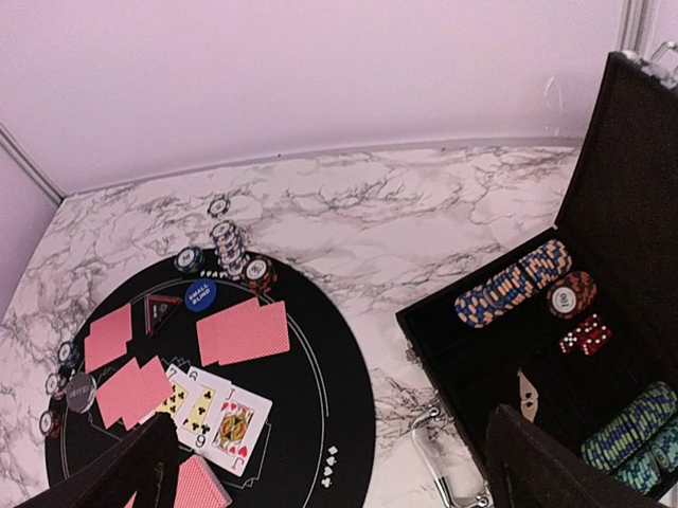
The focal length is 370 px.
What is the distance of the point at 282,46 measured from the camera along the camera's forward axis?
43.5 cm

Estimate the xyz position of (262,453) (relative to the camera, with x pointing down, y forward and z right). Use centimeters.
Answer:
(20.2, 32.4, -6.8)

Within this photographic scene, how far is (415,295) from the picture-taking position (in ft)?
1.27

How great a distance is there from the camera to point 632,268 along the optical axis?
25.4 cm

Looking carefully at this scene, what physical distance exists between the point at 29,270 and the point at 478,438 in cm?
88.8

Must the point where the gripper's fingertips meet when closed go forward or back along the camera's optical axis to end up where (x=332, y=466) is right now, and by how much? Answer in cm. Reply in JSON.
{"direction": "forward", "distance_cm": 21.0}

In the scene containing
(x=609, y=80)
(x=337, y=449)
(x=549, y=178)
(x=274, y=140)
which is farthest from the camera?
(x=274, y=140)

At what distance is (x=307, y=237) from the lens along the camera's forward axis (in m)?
0.47

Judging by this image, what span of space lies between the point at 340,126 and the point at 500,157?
24.4 cm

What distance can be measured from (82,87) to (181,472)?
2.062ft

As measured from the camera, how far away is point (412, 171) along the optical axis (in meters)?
0.49

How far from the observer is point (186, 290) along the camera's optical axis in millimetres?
468

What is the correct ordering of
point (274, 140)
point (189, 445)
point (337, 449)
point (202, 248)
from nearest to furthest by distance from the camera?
point (337, 449), point (189, 445), point (202, 248), point (274, 140)

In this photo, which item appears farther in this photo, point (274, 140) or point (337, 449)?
point (274, 140)

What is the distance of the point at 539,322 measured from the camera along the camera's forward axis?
322 millimetres

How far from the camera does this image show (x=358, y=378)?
0.35 meters

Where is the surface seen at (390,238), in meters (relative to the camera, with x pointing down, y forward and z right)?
(-0.015, 0.438, 0.073)

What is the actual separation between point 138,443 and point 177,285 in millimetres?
438

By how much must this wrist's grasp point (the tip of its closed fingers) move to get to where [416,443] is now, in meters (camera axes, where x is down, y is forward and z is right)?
(0.122, 0.198, 0.077)

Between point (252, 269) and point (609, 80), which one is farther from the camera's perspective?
point (252, 269)

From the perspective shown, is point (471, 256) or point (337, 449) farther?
point (471, 256)

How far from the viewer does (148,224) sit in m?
0.58

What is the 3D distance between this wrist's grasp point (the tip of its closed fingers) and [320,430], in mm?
263

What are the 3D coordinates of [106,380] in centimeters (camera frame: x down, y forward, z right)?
(17.7, 41.5, -30.7)

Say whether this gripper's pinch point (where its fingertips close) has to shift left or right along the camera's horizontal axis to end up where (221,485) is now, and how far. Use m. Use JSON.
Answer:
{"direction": "left", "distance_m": 0.112}

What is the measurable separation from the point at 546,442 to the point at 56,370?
2.086 feet

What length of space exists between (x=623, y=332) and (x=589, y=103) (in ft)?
1.11
